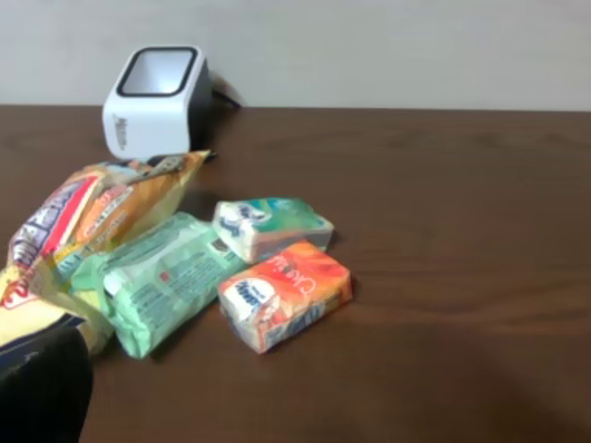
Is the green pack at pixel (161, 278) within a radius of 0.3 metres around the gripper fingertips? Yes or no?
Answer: yes
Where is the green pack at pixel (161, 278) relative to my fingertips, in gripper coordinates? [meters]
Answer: 0.107 metres left, 0.108 metres down and 0.183 metres forward
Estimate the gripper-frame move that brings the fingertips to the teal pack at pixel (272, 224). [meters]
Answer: 0.043 metres left, 0.093 metres down and 0.226 metres forward
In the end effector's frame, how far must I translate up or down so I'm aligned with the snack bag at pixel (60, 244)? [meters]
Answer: 0.090 metres down
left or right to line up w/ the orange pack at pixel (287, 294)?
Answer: left
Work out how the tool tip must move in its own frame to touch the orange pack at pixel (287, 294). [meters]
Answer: 0.028 metres left, 0.111 metres down and 0.173 metres forward
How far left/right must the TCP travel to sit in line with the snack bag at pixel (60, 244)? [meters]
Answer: 0.170 metres left
